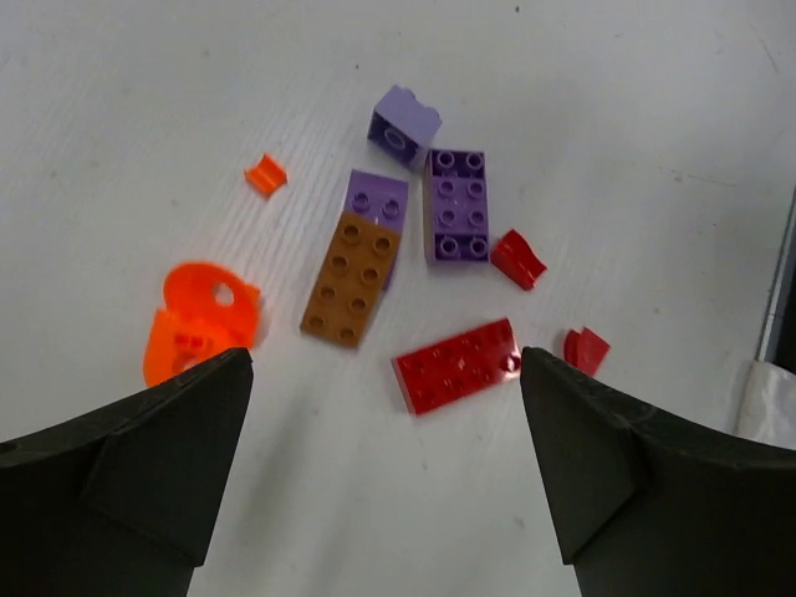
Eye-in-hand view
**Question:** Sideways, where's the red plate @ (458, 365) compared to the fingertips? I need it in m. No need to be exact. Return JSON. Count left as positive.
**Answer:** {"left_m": -0.03}

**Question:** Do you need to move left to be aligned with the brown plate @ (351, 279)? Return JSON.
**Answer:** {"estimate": true}

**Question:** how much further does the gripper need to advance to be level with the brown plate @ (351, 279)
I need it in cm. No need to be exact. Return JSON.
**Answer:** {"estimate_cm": 8}

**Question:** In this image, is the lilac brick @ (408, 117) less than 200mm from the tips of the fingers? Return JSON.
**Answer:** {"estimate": true}

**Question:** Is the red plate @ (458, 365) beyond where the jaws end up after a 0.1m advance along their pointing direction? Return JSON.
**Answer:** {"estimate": false}

